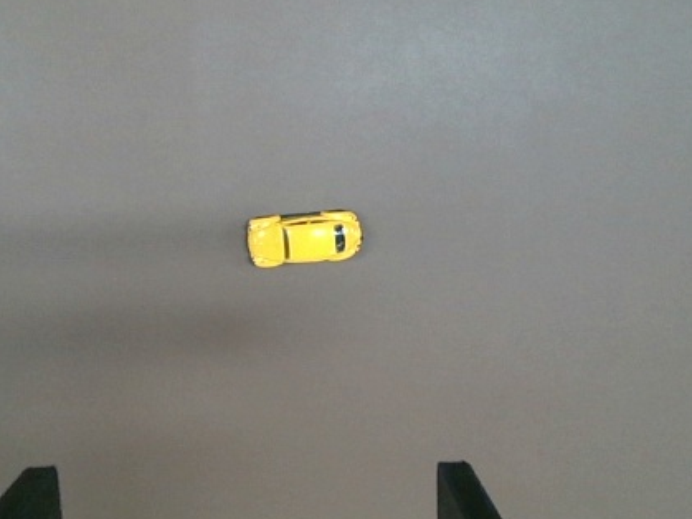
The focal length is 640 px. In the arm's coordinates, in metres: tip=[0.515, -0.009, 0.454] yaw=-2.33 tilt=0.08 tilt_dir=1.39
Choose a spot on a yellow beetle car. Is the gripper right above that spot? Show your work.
Yellow beetle car: pixel (316, 237)
Going straight down, the gripper lands at: (307, 232)
Error right in the picture ≈ 0.008 m
Error up in the picture ≈ -0.004 m
Picture right, in the arm's axes = (cos(yaw), sin(yaw)) = (cos(-2.33), sin(-2.33)) = (-0.688, -0.725)
Picture up, in the arm's axes = (-sin(yaw), cos(yaw)) = (0.725, -0.688)
Move = error right · picture right + error up · picture up = 0.008 · (-0.688, -0.725) + (-0.004) · (0.725, -0.688) = (-0.008, -0.003) m
Target = tip + move = (0.515, -0.009) + (-0.008, -0.003) = (0.507, -0.012) m
Length of the move = √((-0.008)² + (-0.003)²) = 0.009 m
Lined up (within 0.02 m)? 0.009 < 0.02, so yes
